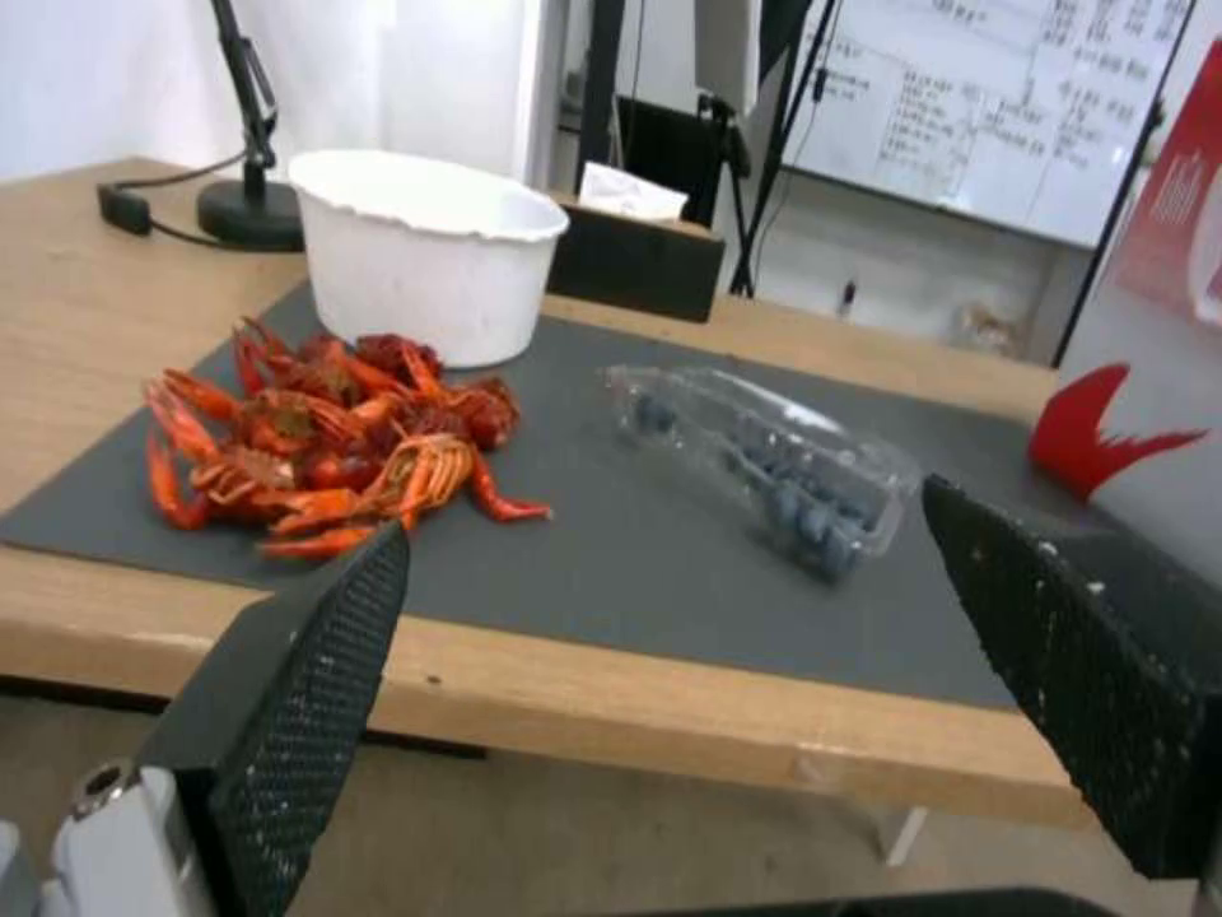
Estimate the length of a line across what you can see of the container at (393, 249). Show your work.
True size ≈ 18.7 cm
Edges: (303, 227), (542, 287)
Size in the image = √((542 - 303)² + (287 - 227)²) = 246 px
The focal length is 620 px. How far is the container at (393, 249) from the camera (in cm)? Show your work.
Depth = focal length × true size / size in the image = 620 × 18.7 / 246 = 47.1 cm
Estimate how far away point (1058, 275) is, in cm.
283.7
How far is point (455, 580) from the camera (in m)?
0.316
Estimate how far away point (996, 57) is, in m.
2.337
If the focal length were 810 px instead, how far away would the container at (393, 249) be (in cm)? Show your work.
Depth = focal length × true size / size in the image = 810 × 18.7 / 246 = 61.6 cm
